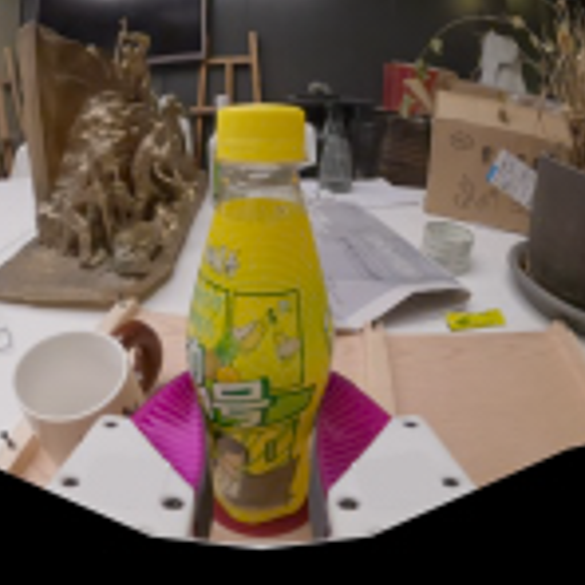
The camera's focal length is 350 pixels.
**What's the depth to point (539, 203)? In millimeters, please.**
Approximately 390 mm.

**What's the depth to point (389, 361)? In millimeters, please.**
Approximately 340 mm.

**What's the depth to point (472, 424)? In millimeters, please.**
Approximately 263 mm.

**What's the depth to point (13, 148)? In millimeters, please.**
Approximately 1920 mm.

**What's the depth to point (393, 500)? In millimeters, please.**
Approximately 73 mm.

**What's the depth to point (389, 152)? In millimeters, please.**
Approximately 1812 mm.

